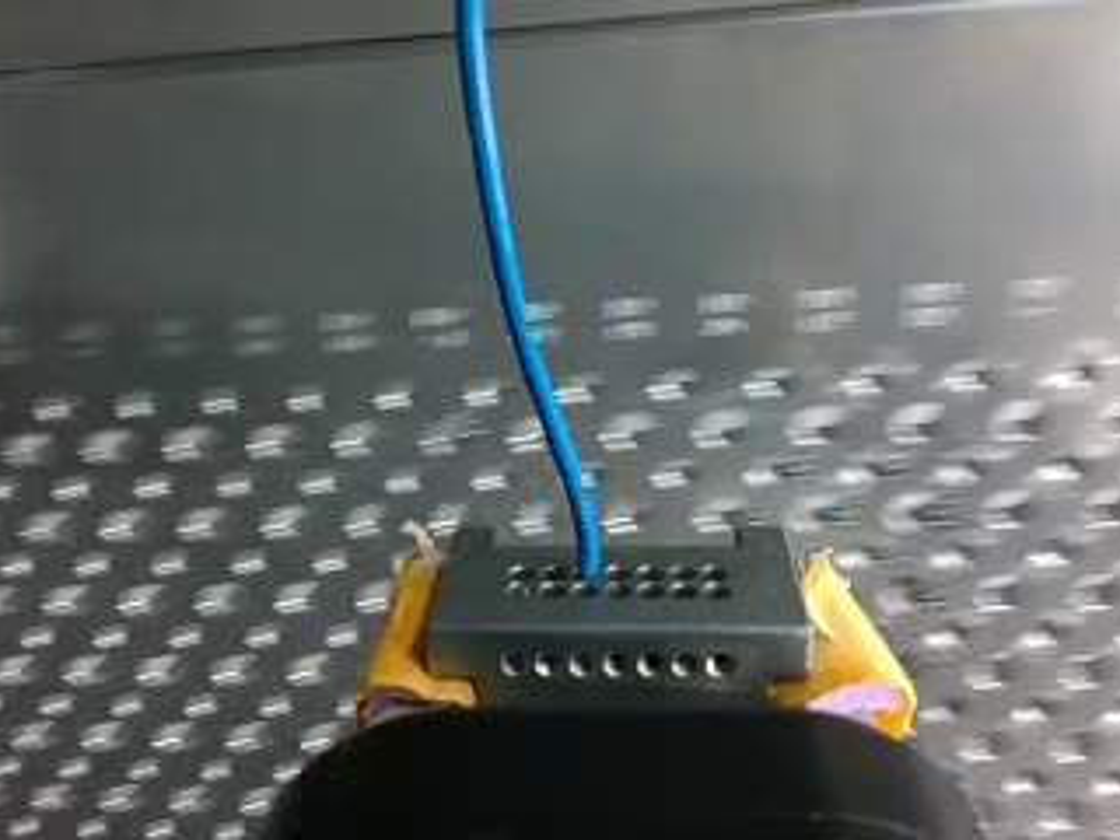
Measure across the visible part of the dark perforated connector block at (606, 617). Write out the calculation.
True span ≈ 4.0 cm
Opposite edges: (432, 617), (806, 617)
Span in pixels = 806 - 432 = 374 px
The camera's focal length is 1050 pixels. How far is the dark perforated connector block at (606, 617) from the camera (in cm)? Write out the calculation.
Depth = focal length · true span / span in pixels = 1050 · 4.0 / 374 = 11.2 cm
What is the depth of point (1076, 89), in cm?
19.1
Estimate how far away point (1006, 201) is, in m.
0.200
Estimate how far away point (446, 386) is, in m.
0.227
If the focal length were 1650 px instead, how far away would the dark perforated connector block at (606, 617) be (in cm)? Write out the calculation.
Depth = focal length · true span / span in pixels = 1650 · 4.0 / 374 = 17.6 cm
